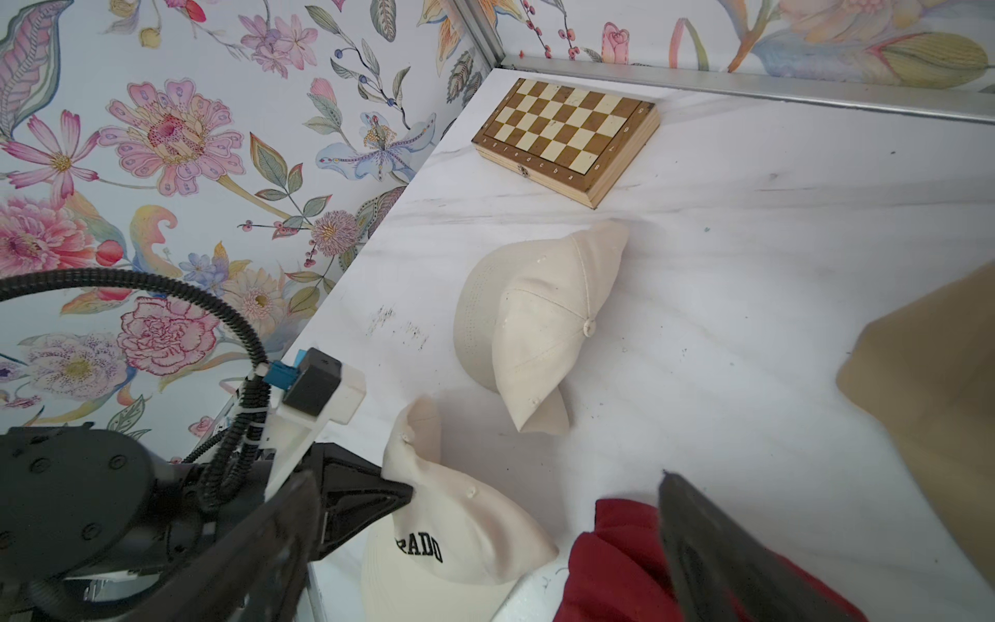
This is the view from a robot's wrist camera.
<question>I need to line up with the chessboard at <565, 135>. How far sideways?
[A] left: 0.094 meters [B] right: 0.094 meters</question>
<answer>B</answer>
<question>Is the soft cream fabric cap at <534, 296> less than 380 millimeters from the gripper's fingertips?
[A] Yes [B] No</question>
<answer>A</answer>
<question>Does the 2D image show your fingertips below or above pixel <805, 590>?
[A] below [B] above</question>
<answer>B</answer>
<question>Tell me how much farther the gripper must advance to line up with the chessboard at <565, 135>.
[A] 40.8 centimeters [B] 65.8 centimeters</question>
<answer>A</answer>
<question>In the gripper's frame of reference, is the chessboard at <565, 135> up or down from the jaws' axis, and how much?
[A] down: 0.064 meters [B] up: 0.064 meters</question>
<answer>B</answer>
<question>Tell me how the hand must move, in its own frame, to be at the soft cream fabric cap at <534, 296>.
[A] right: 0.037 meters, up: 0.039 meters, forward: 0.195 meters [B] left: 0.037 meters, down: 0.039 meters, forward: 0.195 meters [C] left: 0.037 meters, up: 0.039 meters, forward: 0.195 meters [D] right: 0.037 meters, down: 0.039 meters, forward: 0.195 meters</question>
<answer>D</answer>
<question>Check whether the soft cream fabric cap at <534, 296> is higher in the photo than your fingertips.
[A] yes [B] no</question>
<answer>A</answer>
